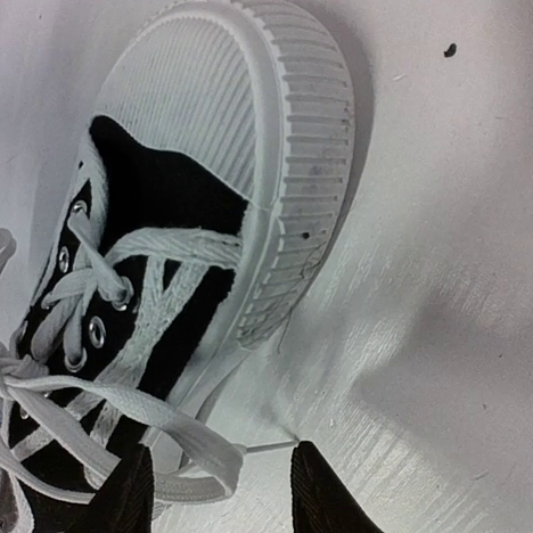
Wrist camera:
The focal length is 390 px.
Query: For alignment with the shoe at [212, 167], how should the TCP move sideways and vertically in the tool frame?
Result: 0.4cm to the left; 6.9cm up
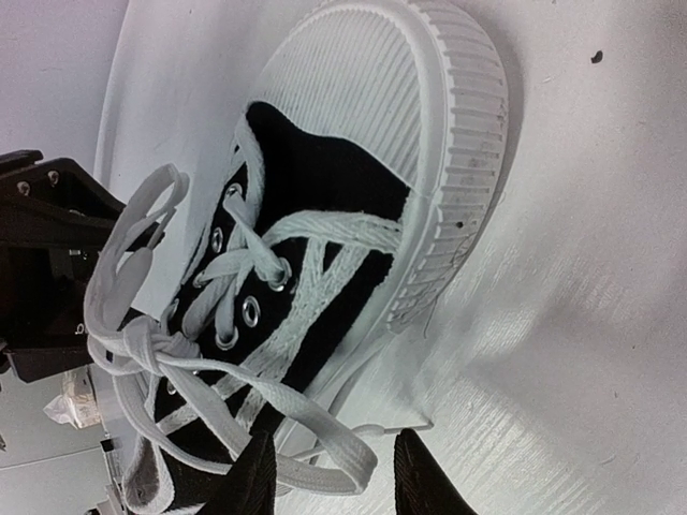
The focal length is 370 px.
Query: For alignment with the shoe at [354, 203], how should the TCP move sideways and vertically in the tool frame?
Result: 0.2cm to the right; 6.2cm up
